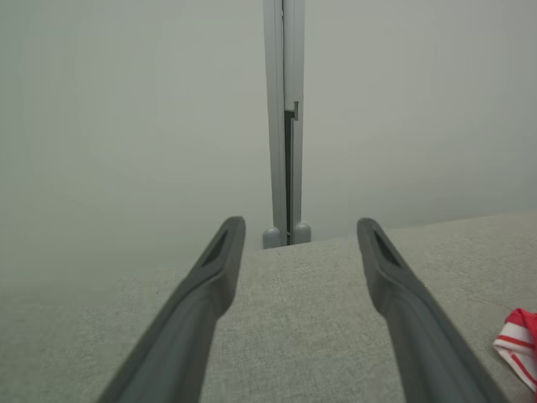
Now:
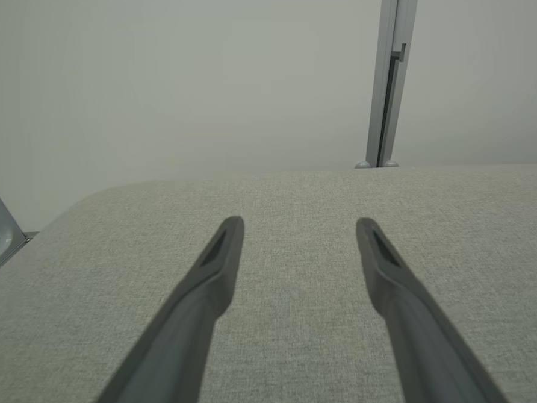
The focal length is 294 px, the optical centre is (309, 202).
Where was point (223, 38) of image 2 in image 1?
[75, 99]
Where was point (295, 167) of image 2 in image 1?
[190, 242]
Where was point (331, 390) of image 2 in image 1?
out of view
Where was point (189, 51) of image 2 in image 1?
[30, 116]
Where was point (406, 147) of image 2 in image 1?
[315, 208]
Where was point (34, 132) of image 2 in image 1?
out of view
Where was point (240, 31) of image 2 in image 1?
[97, 91]
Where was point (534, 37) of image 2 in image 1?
[425, 91]
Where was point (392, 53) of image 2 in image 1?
[286, 112]
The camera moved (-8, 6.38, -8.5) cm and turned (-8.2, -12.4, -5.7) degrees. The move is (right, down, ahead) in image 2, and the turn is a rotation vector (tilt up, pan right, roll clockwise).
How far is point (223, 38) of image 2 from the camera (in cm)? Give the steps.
In image 1: (75, 99)
Lens distortion: too large to triangulate
Depth ≈ 58.3 cm
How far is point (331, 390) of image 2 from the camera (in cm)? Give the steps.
In image 1: out of view, so can't triangulate
Depth ≈ 17.8 cm
